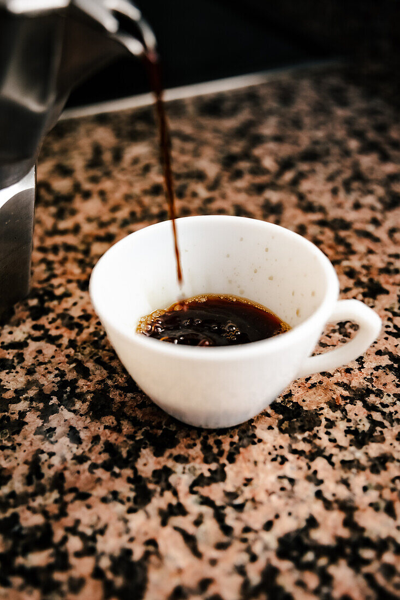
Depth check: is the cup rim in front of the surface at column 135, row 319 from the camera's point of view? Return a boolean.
True
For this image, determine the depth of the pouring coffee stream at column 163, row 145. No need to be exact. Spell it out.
Eleven inches.
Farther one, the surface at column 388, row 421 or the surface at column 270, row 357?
The surface at column 388, row 421.
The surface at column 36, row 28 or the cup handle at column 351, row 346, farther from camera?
The cup handle at column 351, row 346.
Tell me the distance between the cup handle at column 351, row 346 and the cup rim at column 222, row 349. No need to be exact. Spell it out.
Two inches.
